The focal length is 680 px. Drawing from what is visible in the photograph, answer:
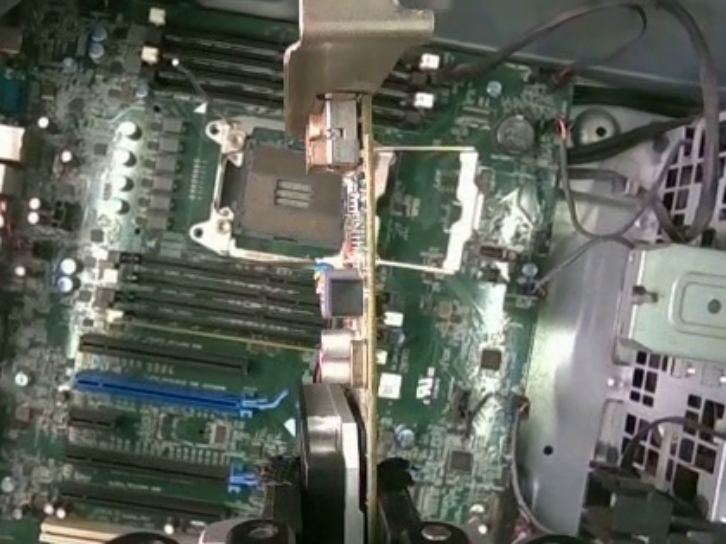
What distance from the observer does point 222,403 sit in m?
0.36

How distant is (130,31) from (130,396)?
19.5cm

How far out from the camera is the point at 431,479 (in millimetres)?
378

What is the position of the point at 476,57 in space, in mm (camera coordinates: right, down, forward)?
(60, -115, 373)

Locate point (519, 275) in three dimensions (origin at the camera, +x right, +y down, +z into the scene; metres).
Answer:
(0.085, 0.002, 0.382)

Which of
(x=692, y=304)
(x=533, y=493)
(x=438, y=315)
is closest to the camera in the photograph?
(x=692, y=304)

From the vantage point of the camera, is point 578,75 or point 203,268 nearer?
point 203,268

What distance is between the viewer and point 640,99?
1.334ft

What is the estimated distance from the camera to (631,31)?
321 mm

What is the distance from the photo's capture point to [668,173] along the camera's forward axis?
0.40 metres

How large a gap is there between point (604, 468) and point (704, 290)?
0.322 ft

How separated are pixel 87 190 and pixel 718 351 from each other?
1.037ft

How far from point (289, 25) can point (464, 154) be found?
4.75 inches

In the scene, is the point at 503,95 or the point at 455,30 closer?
the point at 455,30

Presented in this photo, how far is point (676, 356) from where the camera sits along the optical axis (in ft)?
1.03

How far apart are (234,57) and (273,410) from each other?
0.626 ft

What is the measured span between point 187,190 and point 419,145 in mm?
126

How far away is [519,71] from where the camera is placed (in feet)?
1.25

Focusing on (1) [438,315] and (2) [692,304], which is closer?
(2) [692,304]

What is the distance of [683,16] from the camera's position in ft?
0.96

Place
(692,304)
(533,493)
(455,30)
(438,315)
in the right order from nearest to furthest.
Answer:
(692,304), (455,30), (438,315), (533,493)

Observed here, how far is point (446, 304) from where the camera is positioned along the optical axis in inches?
14.80

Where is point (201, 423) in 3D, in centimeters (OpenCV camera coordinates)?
(-8.8, 8.2, 36.2)
